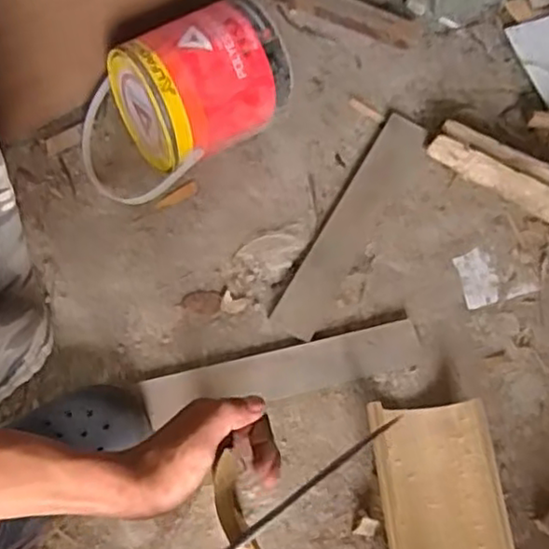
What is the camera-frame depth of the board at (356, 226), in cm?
82.6
